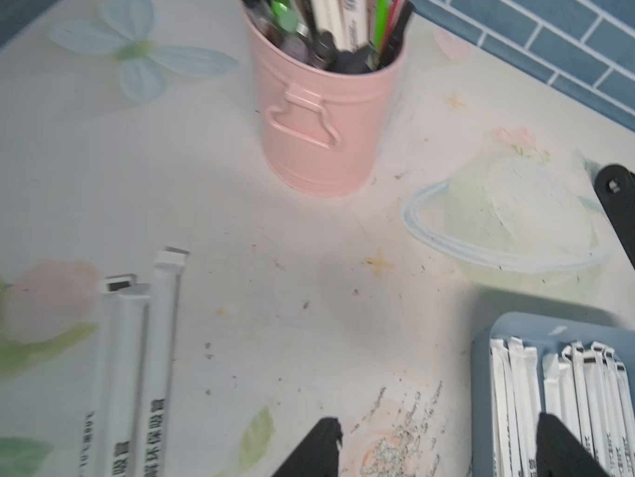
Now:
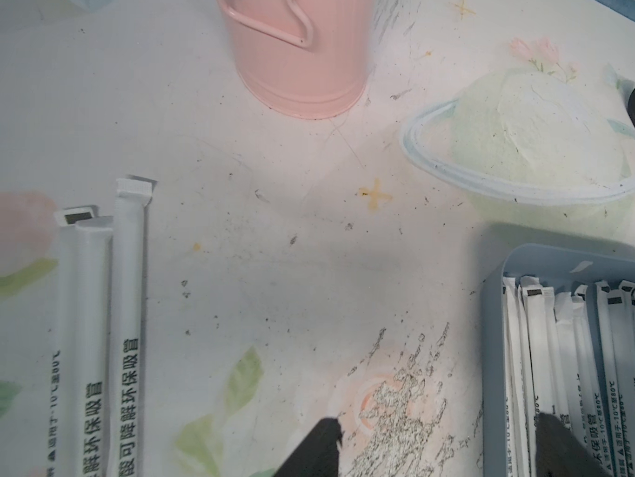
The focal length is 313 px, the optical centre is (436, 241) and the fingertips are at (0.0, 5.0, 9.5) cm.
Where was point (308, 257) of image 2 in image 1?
[318, 320]
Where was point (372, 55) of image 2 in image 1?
[379, 142]
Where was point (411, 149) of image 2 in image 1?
[410, 223]
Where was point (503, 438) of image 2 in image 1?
out of view
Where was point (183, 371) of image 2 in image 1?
[202, 430]
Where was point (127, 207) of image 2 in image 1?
[163, 276]
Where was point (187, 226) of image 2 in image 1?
[213, 292]
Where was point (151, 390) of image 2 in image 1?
[172, 449]
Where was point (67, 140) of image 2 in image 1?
[115, 216]
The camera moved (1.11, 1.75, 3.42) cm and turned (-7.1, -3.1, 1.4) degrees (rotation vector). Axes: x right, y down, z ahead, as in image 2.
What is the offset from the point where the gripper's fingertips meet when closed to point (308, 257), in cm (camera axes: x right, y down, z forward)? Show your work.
Same point in image 1: (318, 320)
Lens distortion: small
With the camera's turn undone = (318, 320) rotated by (7.1, 3.1, -1.4) degrees = (341, 281)
Parallax in x = 341 - 308 = 33 px
Pixels from centre = 341 - 436 = -95 px
Depth = (focal length * move right - pixels from centre * move ahead) / parallax = (313 * 1.11 - (-95) * 3.42) / 33 = (347.43 - (-324.9)) / 33 = 672.33 / 33 = 20.4 cm
Right of the camera = (x - centre x) * depth / focal length = (308 - 436) * 20.4 / 313 = -8.3 cm
Down from the camera = (y - centre y) * depth / focal length = (257 - 241) * 20.4 / 313 = 1.0 cm
From the fingertips = (right, down, depth) - fingertips = (-8.3, 1.0, 20.4) - (0.0, 5.0, 9.5) = (-8.3, -4.0, 10.9) cm
Between the fingers? no
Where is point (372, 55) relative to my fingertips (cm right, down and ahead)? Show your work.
Same point in image 1: (379, 142)
Lens distortion: small, but non-square pixels can throw off triangulation
Depth by eye ~ 26.1 cm
Right of the camera ~ -5.4 cm
Down from the camera ~ -14.6 cm
From the fingertips = (right, down, depth) - fingertips = (-5.4, -14.6, 26.1) - (0.0, 5.0, 9.5) = (-5.4, -19.6, 16.6) cm
Between the fingers? no
